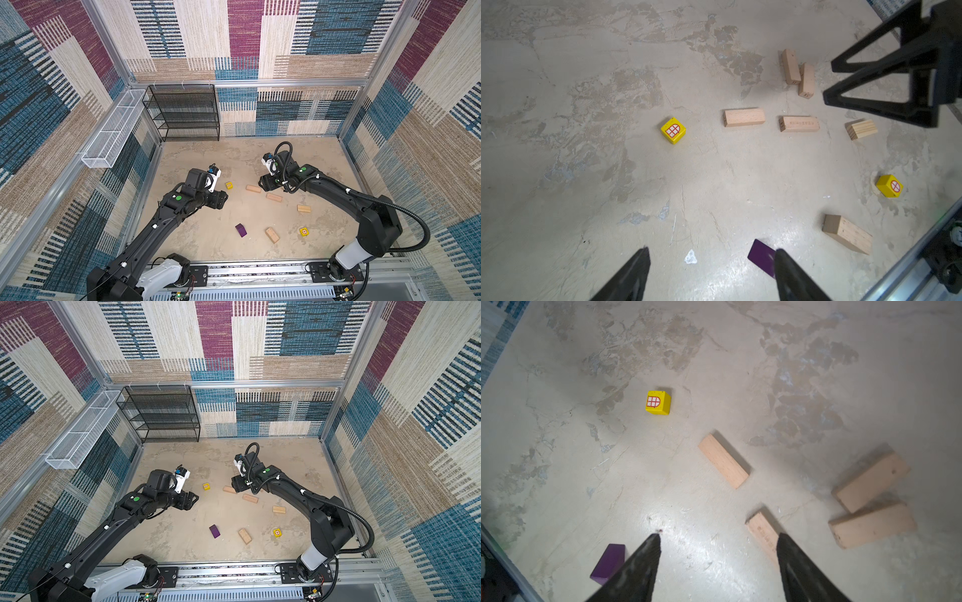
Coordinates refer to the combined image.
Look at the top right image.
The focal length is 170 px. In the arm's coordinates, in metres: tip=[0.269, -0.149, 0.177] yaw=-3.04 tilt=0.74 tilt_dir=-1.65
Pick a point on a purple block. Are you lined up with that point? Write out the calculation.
Purple block: pixel (762, 256)
Going straight down, the gripper lands at: (692, 211)
Error right in the image ≈ 0.101 m
Error up in the image ≈ -0.060 m
Image right, in the arm's axes = (cos(yaw), sin(yaw)) = (cos(-3.04), sin(-3.04)) = (-0.995, -0.101)
Image up, in the arm's axes = (-sin(yaw), cos(yaw)) = (0.101, -0.995)
Move = error right * image right + error up * image up = 0.101 * (-0.995, -0.101) + (-0.060) * (0.101, -0.995) = (-0.107, 0.049) m
New position = tip + move = (0.269, -0.149) + (-0.107, 0.049) = (0.162, -0.100) m
Length of the move = sqrt((-0.107)^2 + 0.049^2) = 0.118 m
Lined up (within 0.02 m)? 0.118 >= 0.02, so no
